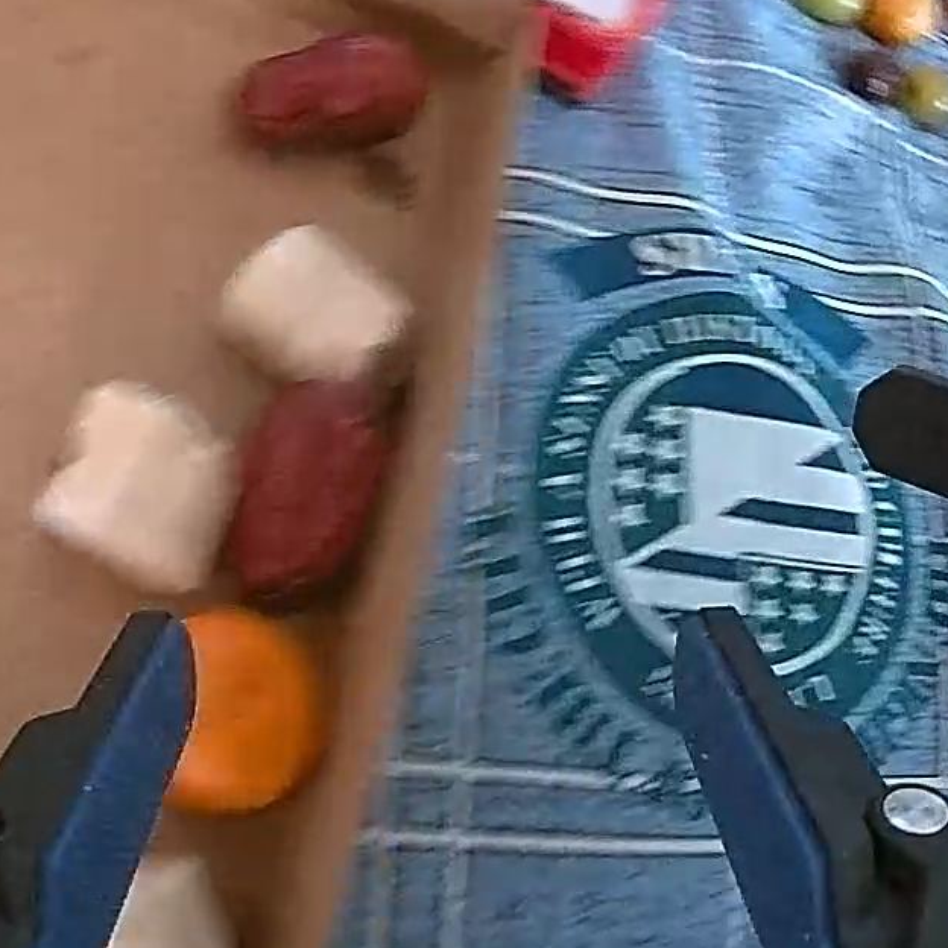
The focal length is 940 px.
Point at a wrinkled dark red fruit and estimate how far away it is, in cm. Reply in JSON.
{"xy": [339, 94], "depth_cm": 21.3}
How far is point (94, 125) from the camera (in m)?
0.211
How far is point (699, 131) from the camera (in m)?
0.278
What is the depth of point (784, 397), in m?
0.243
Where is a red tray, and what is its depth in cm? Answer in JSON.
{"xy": [584, 53], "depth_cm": 24.5}
